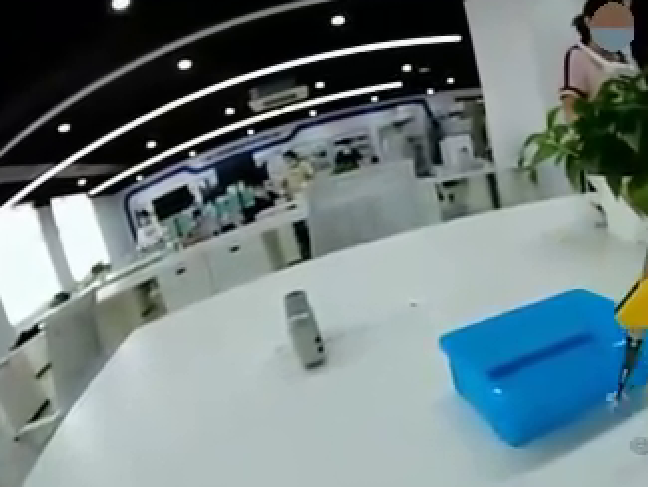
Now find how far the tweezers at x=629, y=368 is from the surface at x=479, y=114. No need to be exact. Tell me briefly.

The tweezers at x=629, y=368 lies at a distance from the surface at x=479, y=114 of about 204 inches.

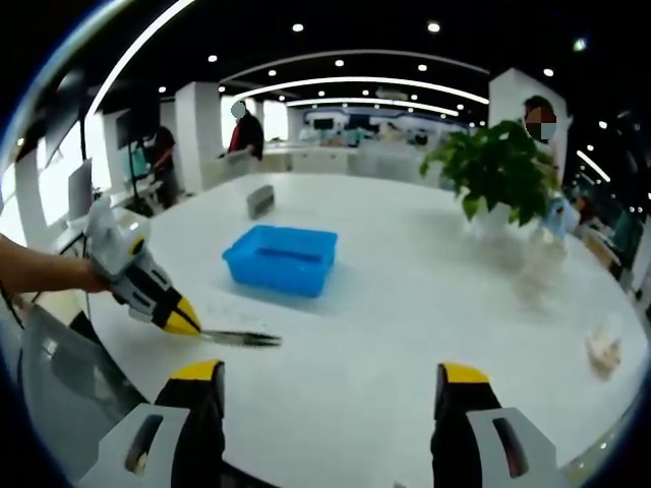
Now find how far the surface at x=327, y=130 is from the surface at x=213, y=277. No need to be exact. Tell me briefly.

The surface at x=327, y=130 lies at a distance from the surface at x=213, y=277 of about 217 inches.

